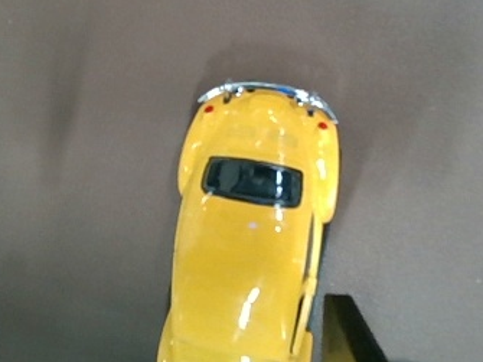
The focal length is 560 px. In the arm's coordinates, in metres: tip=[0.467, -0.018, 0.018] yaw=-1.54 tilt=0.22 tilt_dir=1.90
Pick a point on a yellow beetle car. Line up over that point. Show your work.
Yellow beetle car: pixel (260, 152)
Where the gripper would land: (164, 306)
Error right in the image ~ 0.027 m
Error up in the image ~ 0.048 m
Image right, in the arm's axes = (cos(yaw), sin(yaw)) = (cos(-1.54), sin(-1.54)) = (0.031, -1.000)
Image up, in the arm's axes = (-sin(yaw), cos(yaw)) = (1.000, 0.031)
Move = error right * image right + error up * image up = 0.027 * (0.031, -1.000) + 0.048 * (1.000, 0.031) = (0.049, -0.026) m
Target = tip + move = (0.467, -0.018) + (0.049, -0.026) = (0.516, -0.044) m
Length of the move = sqrt(0.049**2 + (-0.026)**2) = 0.055 m
Lined up before moving (within 0.02 m)? 0.055 >= 0.02, so no
